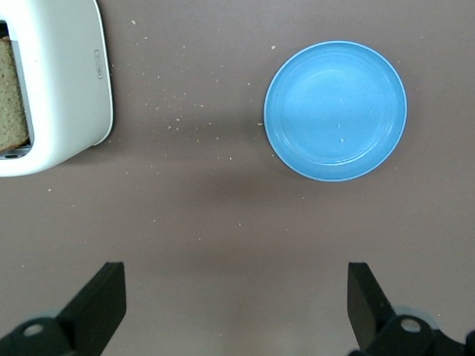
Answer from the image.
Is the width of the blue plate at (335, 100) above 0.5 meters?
No.

